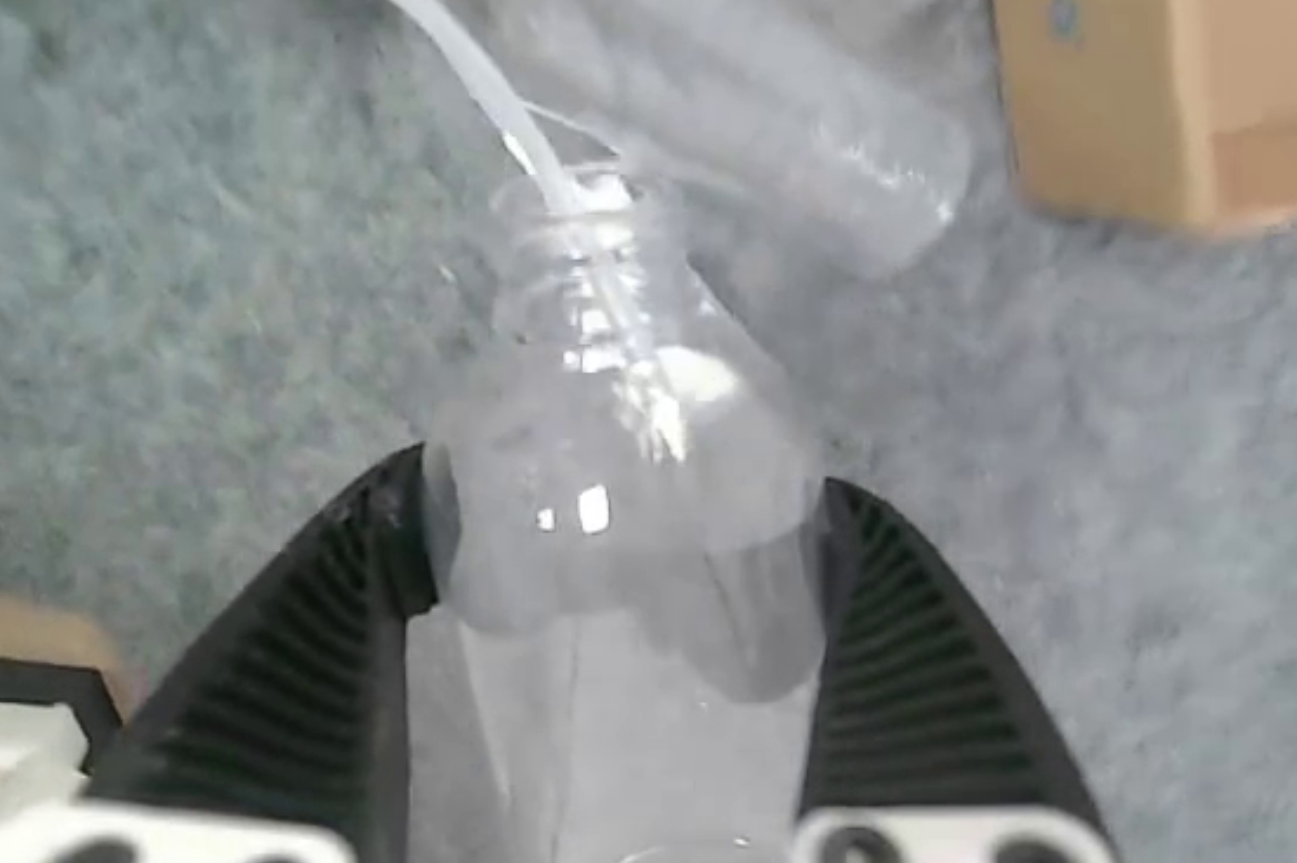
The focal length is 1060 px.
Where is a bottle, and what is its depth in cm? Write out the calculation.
Location: (623, 512)
Opposite edges: (428, 528), (817, 528)
Size in the image = 817 - 428 = 389 px
Real size ≈ 4.5 cm
Depth = focal length × real size / size in the image = 1060 × 4.5 / 389 = 12.3 cm
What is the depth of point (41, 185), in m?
0.187
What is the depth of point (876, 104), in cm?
22.6
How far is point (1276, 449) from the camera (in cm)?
26.5
